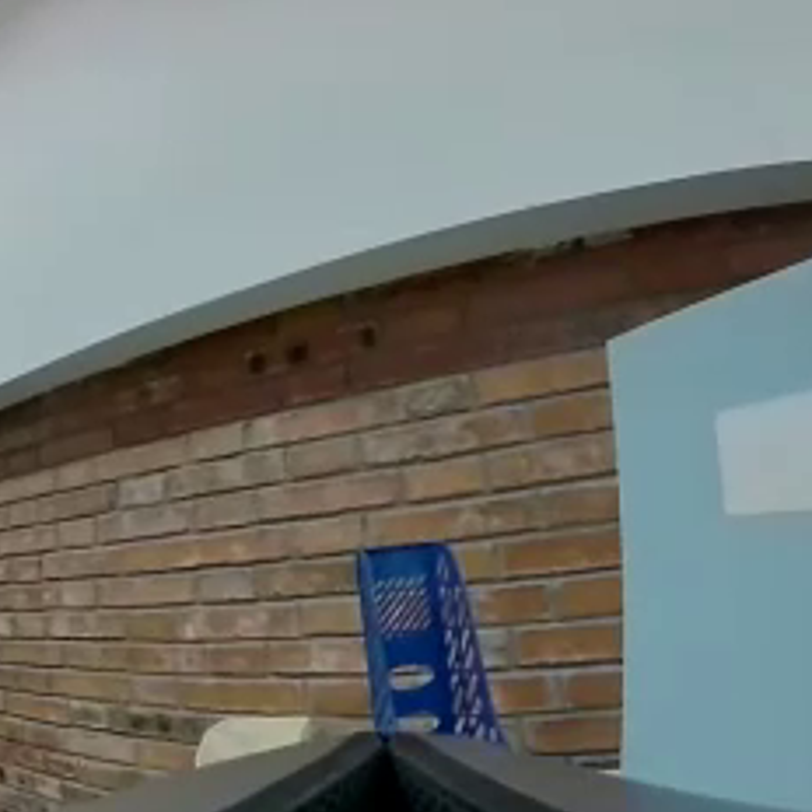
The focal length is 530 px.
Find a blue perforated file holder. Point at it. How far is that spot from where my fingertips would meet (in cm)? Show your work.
Where the fingertips would meet: at (429, 719), depth ≈ 11.0 cm
Blue perforated file holder: at (421, 652), depth ≈ 52.2 cm
Ahead = object depth − fingertip depth = 52.2 − 11.0 = 41.2 cm
Right of the fingertips ≈ 2.1 cm
Down from the fingertips ≈ 12.6 cm
Total distance = √(ahead² + right² + down²) = √(41.2² + 2.1² + 12.6²) = 43.1 cm
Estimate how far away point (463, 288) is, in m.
0.726
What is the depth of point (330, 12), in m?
0.690
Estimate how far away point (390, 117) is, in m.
0.635
